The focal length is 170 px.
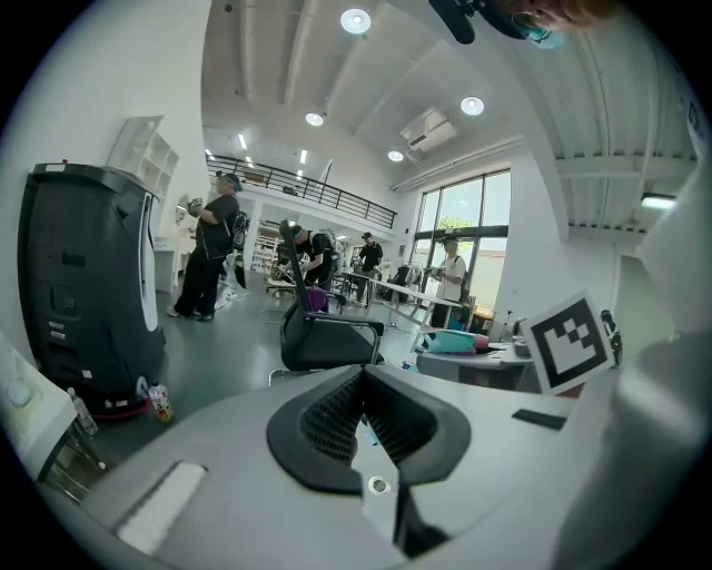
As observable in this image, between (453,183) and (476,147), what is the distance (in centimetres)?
139.6

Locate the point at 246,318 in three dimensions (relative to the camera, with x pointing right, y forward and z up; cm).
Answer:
(-132.3, 175.8, -41.5)

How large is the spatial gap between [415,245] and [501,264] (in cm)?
289.1

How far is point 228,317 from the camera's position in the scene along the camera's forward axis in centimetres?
163.4

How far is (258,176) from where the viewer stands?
4479mm

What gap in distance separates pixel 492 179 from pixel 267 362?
19.451ft

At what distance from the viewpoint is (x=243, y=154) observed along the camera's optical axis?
411.8cm

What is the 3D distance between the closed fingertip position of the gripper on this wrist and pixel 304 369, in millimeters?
654

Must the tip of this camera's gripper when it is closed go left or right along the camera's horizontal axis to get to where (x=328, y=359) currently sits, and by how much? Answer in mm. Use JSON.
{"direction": "left", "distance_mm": 135}

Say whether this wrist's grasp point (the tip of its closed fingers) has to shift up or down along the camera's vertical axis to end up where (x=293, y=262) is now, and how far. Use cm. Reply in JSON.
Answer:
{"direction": "up", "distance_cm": 13.2}

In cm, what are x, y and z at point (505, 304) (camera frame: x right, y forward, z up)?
(293.0, 269.3, -40.7)

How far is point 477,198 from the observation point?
3.746m

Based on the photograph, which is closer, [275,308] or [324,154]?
[275,308]

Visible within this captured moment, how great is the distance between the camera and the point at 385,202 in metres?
6.126

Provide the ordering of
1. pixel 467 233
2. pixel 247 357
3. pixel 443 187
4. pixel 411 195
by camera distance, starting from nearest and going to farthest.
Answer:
1. pixel 247 357
2. pixel 467 233
3. pixel 443 187
4. pixel 411 195

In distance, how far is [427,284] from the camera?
16.320 ft

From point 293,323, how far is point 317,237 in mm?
1575

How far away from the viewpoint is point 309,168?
502.6 cm

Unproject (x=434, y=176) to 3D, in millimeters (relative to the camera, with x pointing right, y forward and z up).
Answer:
(2485, 4643, 3507)

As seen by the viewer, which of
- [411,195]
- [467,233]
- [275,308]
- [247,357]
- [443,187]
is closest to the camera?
[247,357]

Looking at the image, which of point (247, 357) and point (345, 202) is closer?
point (247, 357)

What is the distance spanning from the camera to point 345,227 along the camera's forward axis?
572.5 centimetres

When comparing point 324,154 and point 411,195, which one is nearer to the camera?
point 324,154

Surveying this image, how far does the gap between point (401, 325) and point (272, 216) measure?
5136 millimetres

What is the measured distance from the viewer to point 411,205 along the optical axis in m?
5.615

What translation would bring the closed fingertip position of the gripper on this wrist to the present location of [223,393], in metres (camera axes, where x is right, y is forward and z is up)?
(-0.812, 0.623, -0.600)

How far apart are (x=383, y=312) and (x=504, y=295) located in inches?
101.71
